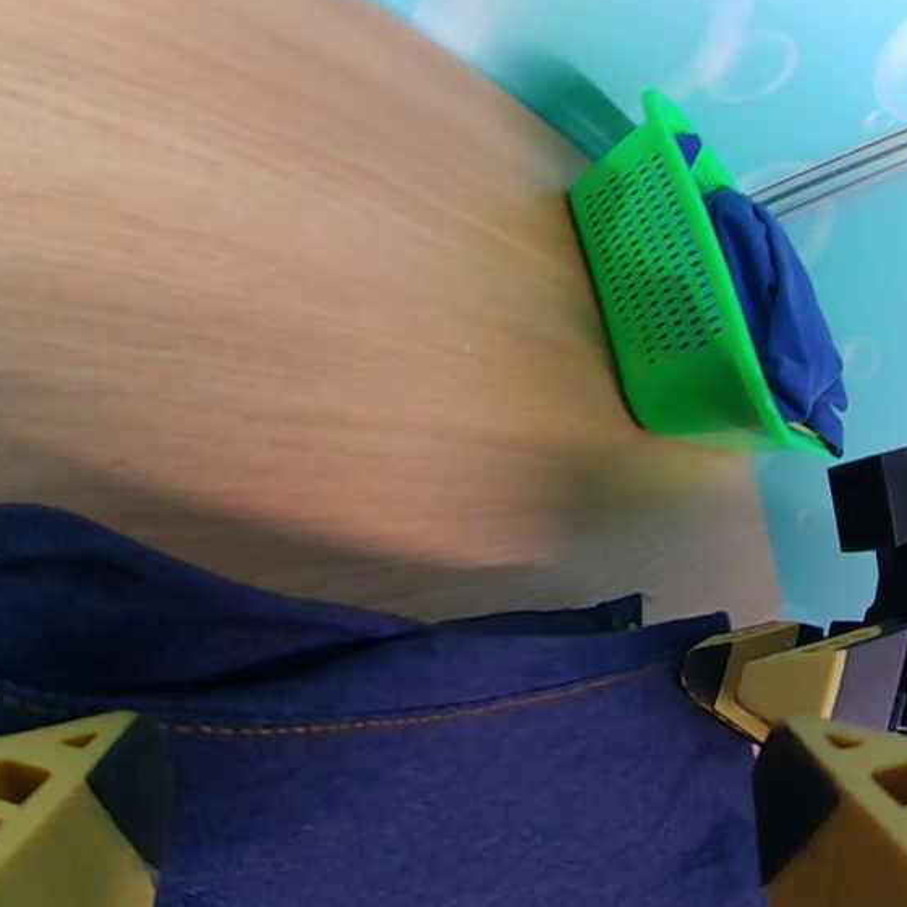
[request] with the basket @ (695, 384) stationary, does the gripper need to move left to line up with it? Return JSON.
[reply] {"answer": false}
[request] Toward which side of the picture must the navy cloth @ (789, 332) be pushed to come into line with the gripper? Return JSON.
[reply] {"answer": "left"}
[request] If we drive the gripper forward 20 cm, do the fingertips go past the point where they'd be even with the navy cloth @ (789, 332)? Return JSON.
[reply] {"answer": false}
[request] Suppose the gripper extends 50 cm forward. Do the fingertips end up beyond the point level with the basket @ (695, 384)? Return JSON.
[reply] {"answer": true}
